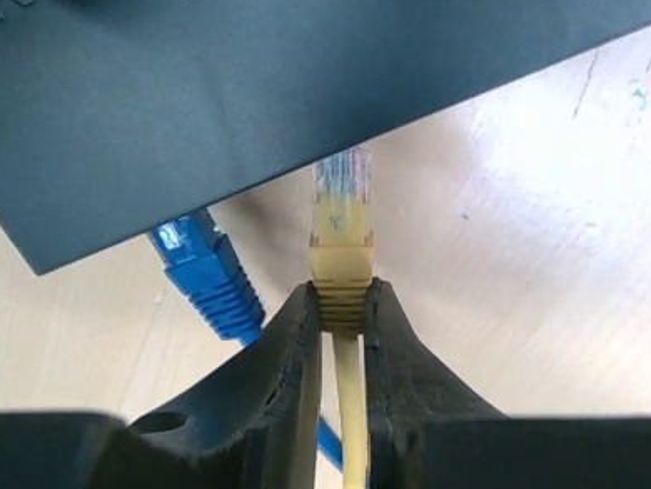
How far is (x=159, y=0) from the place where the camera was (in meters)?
0.105

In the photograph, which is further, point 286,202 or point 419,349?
point 286,202

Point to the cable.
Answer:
(351, 469)

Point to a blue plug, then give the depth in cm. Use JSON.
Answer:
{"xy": [207, 264], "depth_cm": 12.8}

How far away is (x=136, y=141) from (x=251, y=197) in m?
0.050

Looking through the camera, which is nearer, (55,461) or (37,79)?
(55,461)

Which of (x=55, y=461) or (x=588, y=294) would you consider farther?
(x=588, y=294)

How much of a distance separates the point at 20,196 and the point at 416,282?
0.314 ft

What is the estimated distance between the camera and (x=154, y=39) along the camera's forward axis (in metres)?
0.108

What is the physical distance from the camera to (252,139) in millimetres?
115

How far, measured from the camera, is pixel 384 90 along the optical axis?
0.351 ft

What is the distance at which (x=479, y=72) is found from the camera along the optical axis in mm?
103

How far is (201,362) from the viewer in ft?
0.655

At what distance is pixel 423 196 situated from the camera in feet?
0.521

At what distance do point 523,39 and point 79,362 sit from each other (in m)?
0.164

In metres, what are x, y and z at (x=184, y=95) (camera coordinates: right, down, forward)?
(-0.024, -0.025, 0.112)

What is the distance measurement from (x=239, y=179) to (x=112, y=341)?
0.101 meters

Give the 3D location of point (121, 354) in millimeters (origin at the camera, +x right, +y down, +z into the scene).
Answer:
(-60, 32, 201)

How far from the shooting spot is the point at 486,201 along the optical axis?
0.517ft
